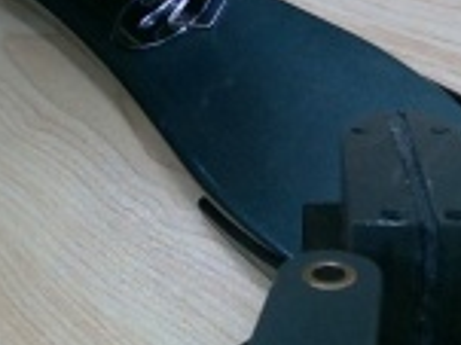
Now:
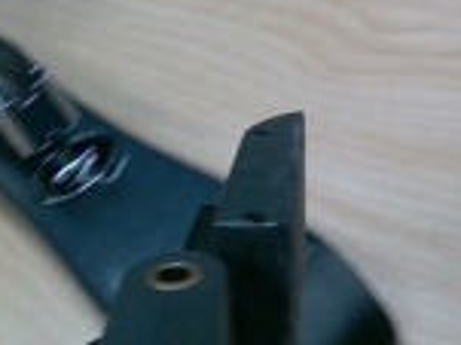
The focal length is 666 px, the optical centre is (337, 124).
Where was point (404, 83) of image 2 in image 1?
out of view
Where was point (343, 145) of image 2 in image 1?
out of view
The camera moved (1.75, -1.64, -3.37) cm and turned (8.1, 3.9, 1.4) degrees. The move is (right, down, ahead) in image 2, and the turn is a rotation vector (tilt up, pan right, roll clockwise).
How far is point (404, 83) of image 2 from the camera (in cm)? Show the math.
In image 1: out of view, so can't triangulate
Depth by eye ≈ 22.0 cm
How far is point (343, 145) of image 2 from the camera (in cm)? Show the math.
In image 1: out of view, so can't triangulate
Depth by eye ≈ 20.6 cm
